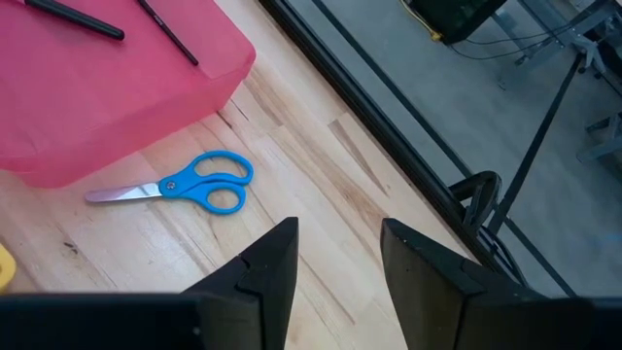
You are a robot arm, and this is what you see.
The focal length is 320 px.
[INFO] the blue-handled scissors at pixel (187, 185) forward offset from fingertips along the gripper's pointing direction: 0.140 m.
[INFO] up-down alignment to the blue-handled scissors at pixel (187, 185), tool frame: 0.040 m down.
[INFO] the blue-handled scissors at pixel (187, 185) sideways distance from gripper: 0.111 m to the left.
